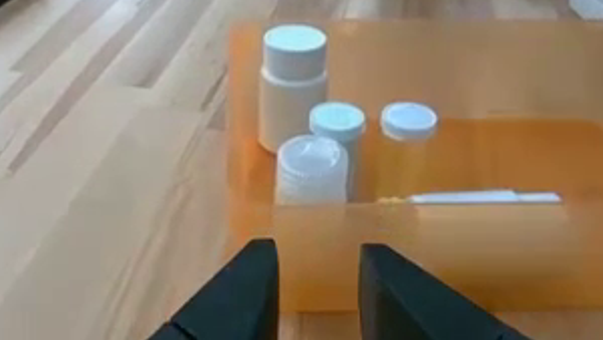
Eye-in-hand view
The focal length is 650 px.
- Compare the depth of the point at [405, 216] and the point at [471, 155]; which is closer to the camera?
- the point at [405, 216]
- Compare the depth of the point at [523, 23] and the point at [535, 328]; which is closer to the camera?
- the point at [535, 328]
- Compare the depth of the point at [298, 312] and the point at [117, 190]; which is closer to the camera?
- the point at [298, 312]
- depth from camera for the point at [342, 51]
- ~41.7 centimetres
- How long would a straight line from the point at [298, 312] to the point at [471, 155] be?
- ~17.0 centimetres
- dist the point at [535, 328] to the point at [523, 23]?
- ~20.5 centimetres
